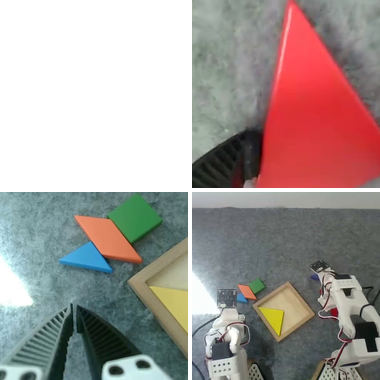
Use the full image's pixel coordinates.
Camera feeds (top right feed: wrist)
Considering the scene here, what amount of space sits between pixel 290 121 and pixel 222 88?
26 millimetres

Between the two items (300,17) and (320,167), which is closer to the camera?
(300,17)

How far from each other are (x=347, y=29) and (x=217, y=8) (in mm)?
42

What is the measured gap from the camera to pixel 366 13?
4.03 inches

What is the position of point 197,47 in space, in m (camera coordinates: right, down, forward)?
(-0.029, -0.016, 0.106)

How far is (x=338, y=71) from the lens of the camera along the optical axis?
108mm

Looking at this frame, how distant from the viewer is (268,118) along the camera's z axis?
0.114 m

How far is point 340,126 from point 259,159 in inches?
1.26

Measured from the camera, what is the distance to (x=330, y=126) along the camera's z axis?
117 millimetres

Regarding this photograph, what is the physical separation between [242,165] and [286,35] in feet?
0.157

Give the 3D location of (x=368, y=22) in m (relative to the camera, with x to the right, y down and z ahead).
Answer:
(0.026, -0.023, 0.104)

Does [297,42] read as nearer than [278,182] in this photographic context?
Yes

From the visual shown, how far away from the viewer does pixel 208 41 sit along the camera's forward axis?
105 mm

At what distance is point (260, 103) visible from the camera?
0.116 metres

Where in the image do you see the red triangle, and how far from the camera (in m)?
(315, 123), 0.115 m

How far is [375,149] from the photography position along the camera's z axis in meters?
0.123

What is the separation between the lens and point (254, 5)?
0.100m
